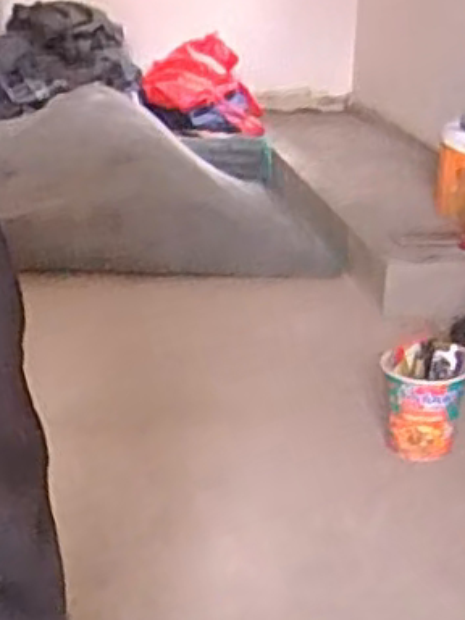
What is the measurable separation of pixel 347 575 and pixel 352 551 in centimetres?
4.0

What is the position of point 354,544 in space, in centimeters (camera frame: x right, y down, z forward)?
(12.6, 24.2, 95.2)

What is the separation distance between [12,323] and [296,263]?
154.6cm

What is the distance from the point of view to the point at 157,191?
2.107 m

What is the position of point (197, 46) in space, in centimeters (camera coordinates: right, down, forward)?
(-8.4, -68.7, 258.3)

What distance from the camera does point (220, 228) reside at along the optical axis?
78.70 inches

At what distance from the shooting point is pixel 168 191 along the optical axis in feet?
6.905

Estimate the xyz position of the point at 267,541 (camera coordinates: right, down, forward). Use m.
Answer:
(0.037, 0.245, 0.983)

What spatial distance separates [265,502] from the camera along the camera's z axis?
1069 mm

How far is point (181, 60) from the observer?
2.537m

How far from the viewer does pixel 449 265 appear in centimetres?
157.2

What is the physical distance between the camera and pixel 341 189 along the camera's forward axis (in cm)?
194.0

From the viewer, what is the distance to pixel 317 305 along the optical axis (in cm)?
169.8

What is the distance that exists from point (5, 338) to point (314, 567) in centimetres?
69.2

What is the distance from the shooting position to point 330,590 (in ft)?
2.915
